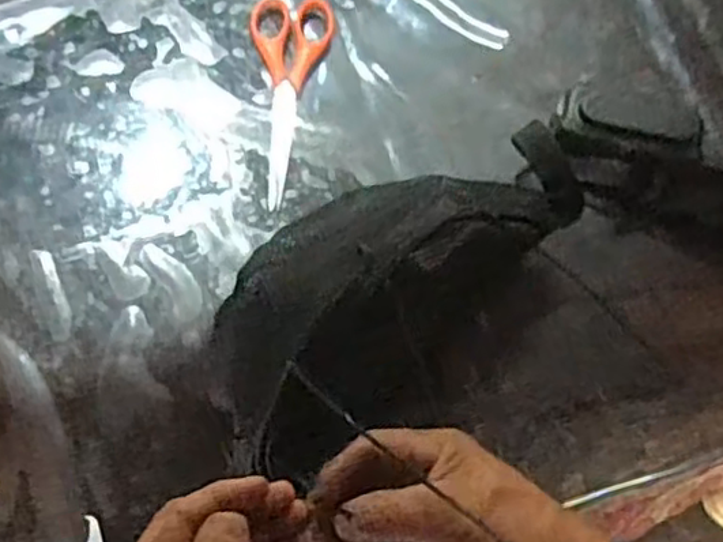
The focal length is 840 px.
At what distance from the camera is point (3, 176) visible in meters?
0.621

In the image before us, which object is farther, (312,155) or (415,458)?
(312,155)

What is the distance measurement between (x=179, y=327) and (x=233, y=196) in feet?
0.363

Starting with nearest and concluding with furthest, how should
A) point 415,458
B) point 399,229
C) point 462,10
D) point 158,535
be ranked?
point 158,535, point 415,458, point 399,229, point 462,10

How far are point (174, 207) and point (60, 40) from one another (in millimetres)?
178

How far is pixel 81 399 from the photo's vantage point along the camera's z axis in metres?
0.566

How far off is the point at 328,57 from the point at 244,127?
0.301ft

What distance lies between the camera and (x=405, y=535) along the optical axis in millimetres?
436

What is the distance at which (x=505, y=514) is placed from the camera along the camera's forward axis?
424 millimetres

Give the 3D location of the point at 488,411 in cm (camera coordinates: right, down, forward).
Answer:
(8.3, 9.6, 57.0)

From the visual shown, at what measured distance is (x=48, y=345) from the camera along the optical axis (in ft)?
1.900

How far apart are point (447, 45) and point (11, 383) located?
1.401 ft

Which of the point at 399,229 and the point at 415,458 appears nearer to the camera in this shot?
the point at 415,458

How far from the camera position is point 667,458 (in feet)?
1.947

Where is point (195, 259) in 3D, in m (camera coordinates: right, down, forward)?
(-0.125, -0.008, 0.615)

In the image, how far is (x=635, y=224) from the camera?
2.096ft

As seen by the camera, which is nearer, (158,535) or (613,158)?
(158,535)

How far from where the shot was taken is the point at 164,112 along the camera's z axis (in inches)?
25.75

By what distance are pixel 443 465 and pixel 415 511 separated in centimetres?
3.0

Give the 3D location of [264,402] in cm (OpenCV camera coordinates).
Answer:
(-5.9, 7.9, 49.3)

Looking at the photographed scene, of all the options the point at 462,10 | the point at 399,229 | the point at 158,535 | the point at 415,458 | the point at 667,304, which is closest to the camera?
the point at 158,535

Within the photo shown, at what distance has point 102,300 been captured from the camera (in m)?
0.596

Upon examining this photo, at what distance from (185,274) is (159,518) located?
0.805 ft
